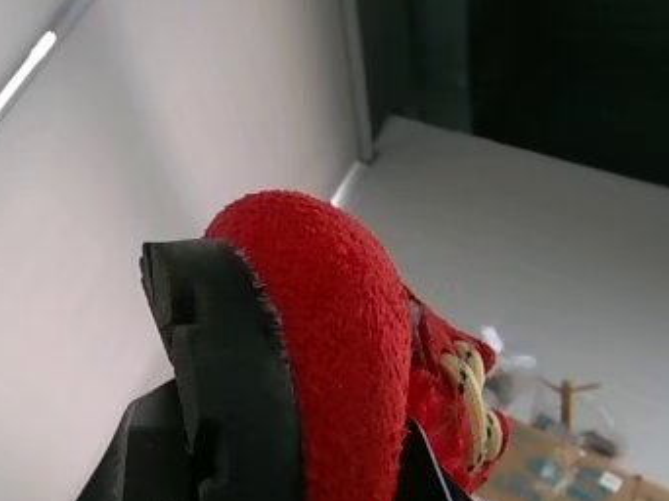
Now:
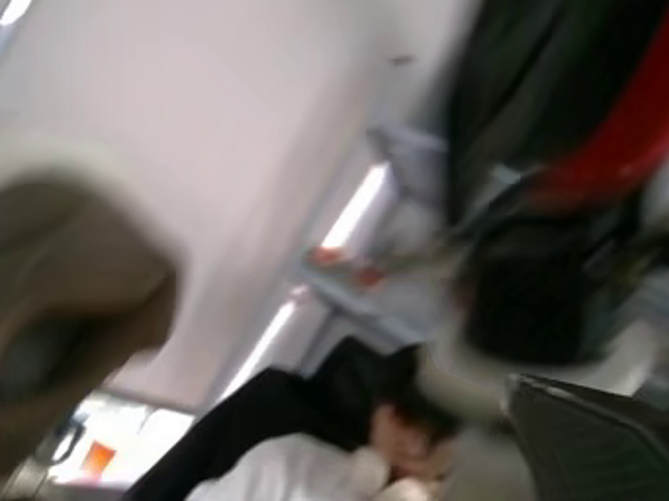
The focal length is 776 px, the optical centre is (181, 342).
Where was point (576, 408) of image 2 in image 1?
on the gripper
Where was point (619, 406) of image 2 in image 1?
on the gripper
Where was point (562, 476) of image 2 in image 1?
on the gripper
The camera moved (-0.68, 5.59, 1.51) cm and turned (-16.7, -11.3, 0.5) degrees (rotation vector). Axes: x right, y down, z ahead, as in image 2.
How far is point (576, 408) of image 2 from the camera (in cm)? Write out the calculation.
Match in image 1: it moves with the camera, so can't triangulate
Estimated depth ≈ 8.9 cm
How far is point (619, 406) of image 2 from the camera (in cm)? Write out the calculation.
Match in image 1: it moves with the camera, so can't triangulate
Estimated depth ≈ 8.3 cm
